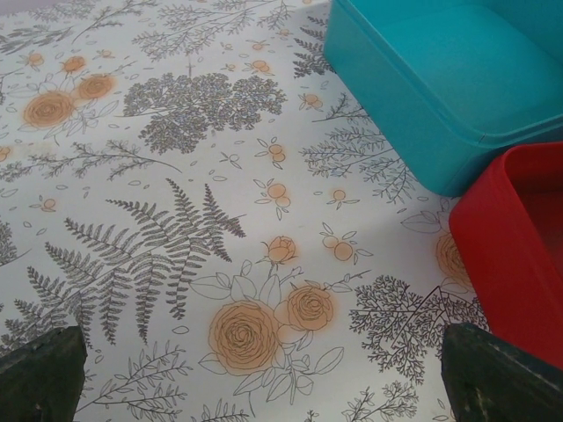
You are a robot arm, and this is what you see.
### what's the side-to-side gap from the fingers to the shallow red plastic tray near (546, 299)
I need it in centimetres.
13.2 to the right

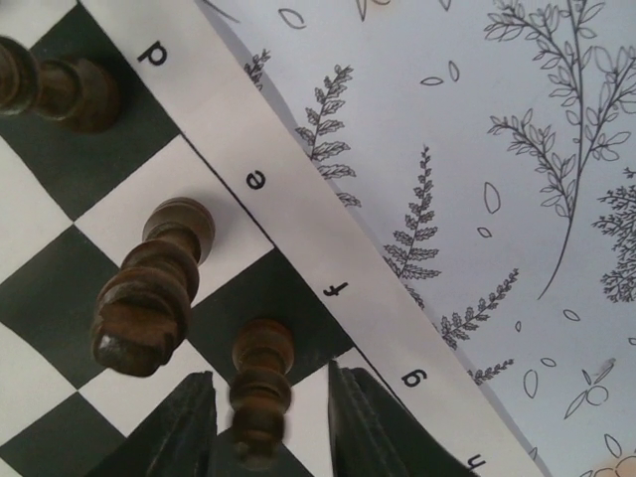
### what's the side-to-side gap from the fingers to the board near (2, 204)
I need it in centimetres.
7.2 to the left

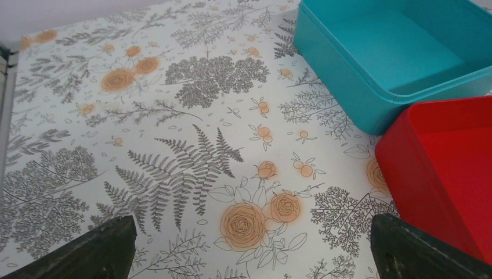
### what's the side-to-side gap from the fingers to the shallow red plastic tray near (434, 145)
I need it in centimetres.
18.8 to the right

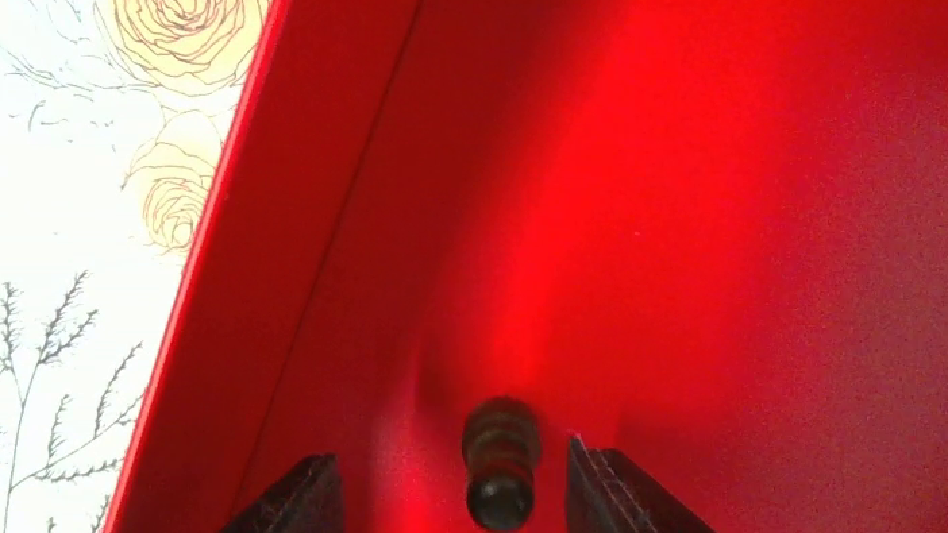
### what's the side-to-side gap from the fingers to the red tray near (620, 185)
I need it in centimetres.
2.8 to the right

